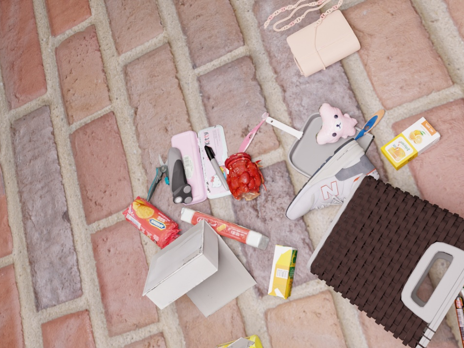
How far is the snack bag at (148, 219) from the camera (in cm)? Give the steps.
Endpoints: (131, 203), (174, 239)
True size ≈ 15.3 cm
Size in pixels = √((174 − 131)² + (239 − 203)²) = 56 px
Focal length ≈ 440 px
Depth = focal length × true size ÷ size in pixels = 440 × 15.3 ÷ 56 = 120.2 cm
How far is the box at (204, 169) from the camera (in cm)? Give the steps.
Endpoints: (194, 131), (211, 199)
True size ≈ 18.8 cm
Size in pixels = √((211 − 194)² + (199 − 131)²) = 70 px
Depth = focal length × true size ÷ size in pixels = 440 × 18.8 ÷ 70 = 118.2 cm
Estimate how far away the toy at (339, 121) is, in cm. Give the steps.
Endpoints: (324, 102), (324, 144)
True size ≈ 9.9 cm
Size in pixels = 144 − 102 = 42 px
Depth = focal length × true size ÷ size in pixels = 440 × 9.9 ÷ 42 = 103.7 cm
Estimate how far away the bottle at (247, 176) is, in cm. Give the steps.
Endpoints: (246, 152), (246, 200)
True size ≈ 12.0 cm
Size in pixels = 200 − 152 = 48 px
Depth = focal length × true size ÷ size in pixels = 440 × 12.0 ÷ 48 = 110.0 cm
